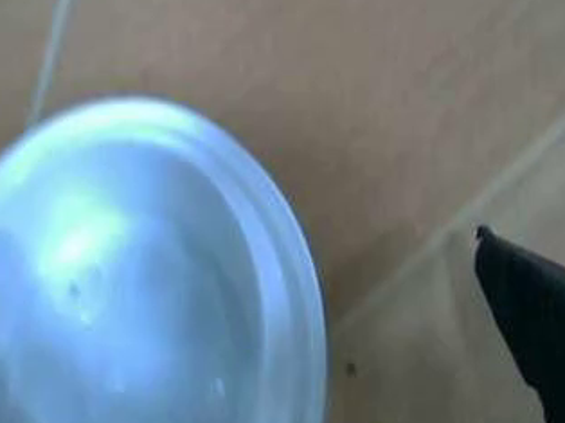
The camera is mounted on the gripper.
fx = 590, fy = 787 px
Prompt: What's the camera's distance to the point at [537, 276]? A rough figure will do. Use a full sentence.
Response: The point at [537, 276] appears at a camera distance of 11 cm.

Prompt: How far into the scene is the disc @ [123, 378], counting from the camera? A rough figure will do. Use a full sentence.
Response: The camera sees the disc @ [123, 378] at a depth of 14 cm.

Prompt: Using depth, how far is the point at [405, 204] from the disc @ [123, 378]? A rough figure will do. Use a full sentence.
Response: Between the point at [405, 204] and the disc @ [123, 378], the distance is 8 cm.

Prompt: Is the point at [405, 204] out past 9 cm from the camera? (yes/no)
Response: yes

